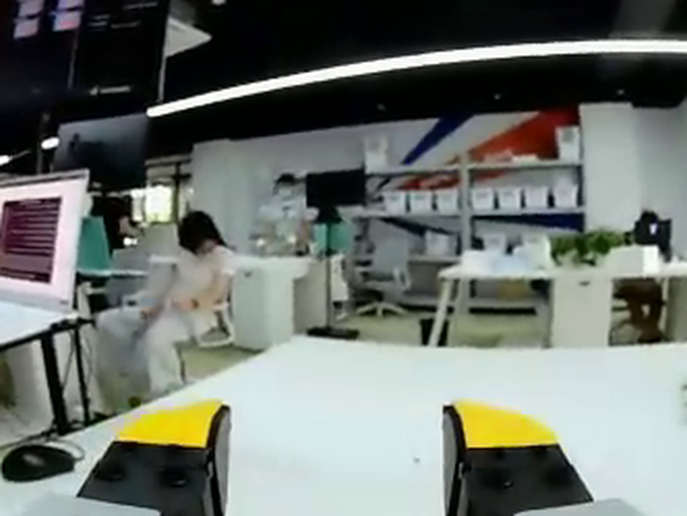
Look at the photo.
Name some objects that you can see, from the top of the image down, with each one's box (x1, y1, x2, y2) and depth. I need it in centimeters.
1. computer monitor: [54, 114, 149, 191]; 178.2 cm
2. white storage bin: [557, 126, 581, 162]; 479.5 cm
3. computer monitor: [306, 168, 366, 213]; 435.9 cm
4. white storage bin: [552, 180, 579, 209]; 477.4 cm
5. white storage bin: [497, 187, 524, 211]; 508.3 cm
6. white storage bin: [470, 187, 497, 213]; 520.6 cm
7. white storage bin: [524, 187, 550, 209]; 493.4 cm
8. white storage bin: [435, 189, 459, 213]; 539.6 cm
9. white storage bin: [408, 191, 435, 213]; 555.2 cm
10. green potted plant: [550, 230, 629, 267]; 292.4 cm
11. office chair: [354, 236, 412, 317]; 537.8 cm
12. black computer mouse: [0, 443, 77, 483]; 39.7 cm

